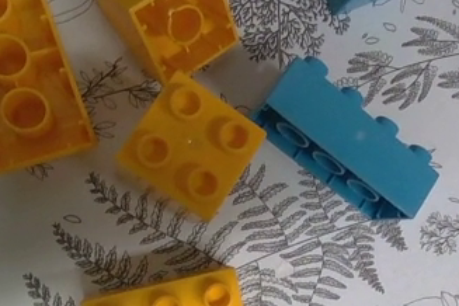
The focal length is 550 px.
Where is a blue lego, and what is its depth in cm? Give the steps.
Pixel: (348, 155)
Opposite edges: (276, 86), (423, 203)
Size in the image = sqrt((423 - 276)**2 + (203 - 86)**2) = 188 px
Actual size ~ 6.3 cm
Depth = focal length * actual size / size in the image = 550 * 6.3 / 188 = 18.4 cm
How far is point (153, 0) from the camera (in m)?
0.16
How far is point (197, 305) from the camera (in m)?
0.17
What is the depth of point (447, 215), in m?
0.23
